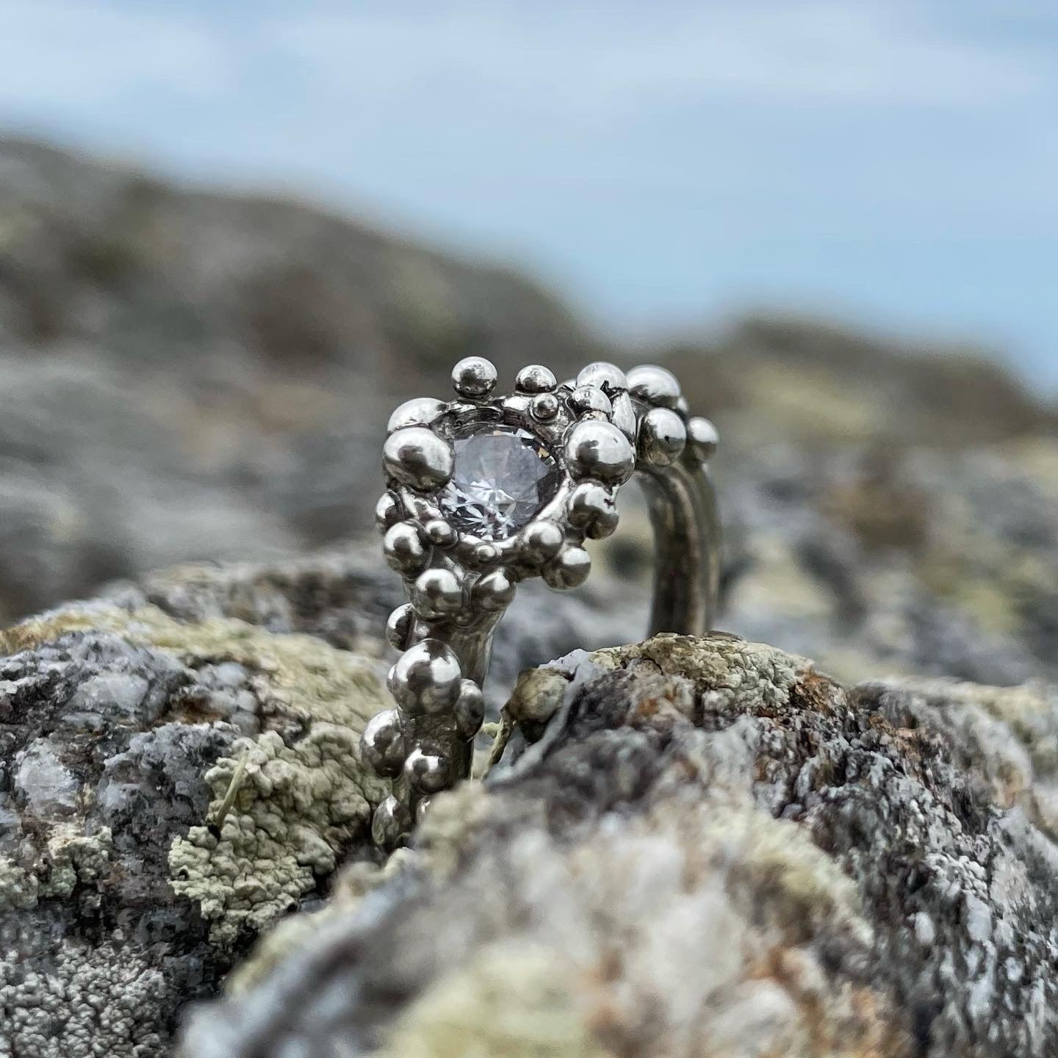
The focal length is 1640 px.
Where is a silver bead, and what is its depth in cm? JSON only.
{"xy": [425, 677], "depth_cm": 6.6}
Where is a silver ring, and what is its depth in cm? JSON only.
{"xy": [522, 530], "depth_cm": 6.8}
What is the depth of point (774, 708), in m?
0.063
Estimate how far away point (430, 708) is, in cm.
6.6
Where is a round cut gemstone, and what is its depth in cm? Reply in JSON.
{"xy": [498, 480], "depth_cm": 6.9}
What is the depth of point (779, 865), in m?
0.056
